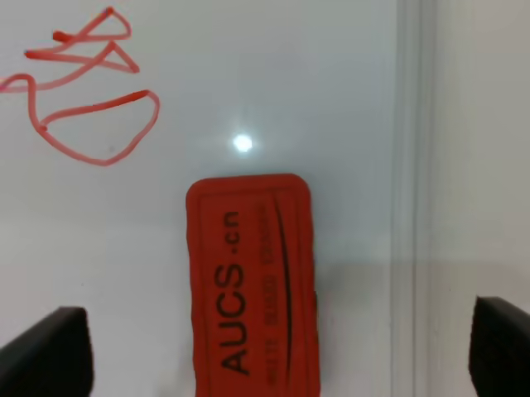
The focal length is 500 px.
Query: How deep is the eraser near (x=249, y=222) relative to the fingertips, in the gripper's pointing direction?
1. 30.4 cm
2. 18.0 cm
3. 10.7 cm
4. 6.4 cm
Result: 3. 10.7 cm
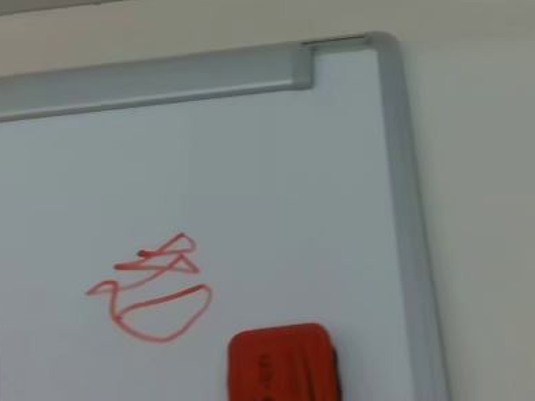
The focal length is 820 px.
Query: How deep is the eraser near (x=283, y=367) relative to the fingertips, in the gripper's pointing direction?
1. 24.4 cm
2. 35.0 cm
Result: 1. 24.4 cm
